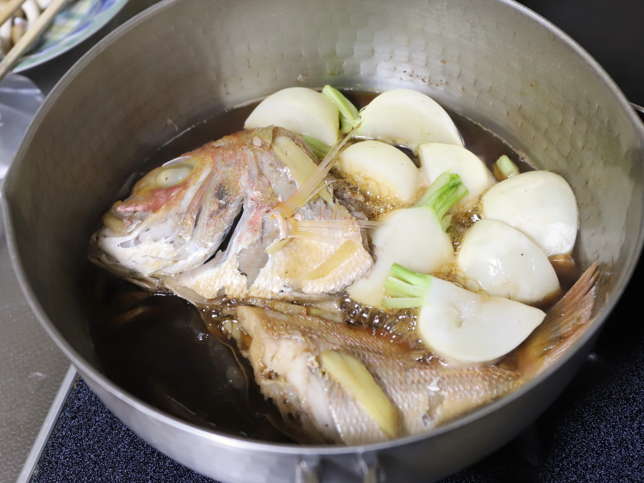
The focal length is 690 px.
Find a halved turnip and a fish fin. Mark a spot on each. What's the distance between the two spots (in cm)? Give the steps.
Halved turnip: pixel (461, 316), depth ≈ 27.4 cm
Fish fin: pixel (560, 326), depth ≈ 27.5 cm
Gap across the image ≈ 3.9 cm
Depth gap = 27.5 - 27.4 = 0.1 cm
Straight-line distance = sqrt(gap across the image^2 + depth gap^2) = sqrt(3.9^2 + 0.1^2) = 3.9 cm
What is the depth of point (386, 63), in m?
0.382
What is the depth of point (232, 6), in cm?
34.6
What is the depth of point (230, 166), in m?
0.302
